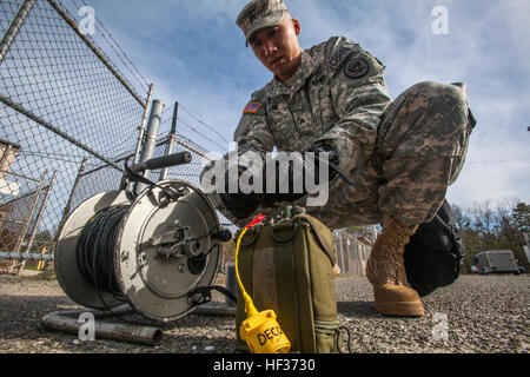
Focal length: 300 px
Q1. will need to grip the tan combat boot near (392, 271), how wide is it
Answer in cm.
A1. 9.6cm

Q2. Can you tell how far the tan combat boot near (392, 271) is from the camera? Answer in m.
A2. 0.763m

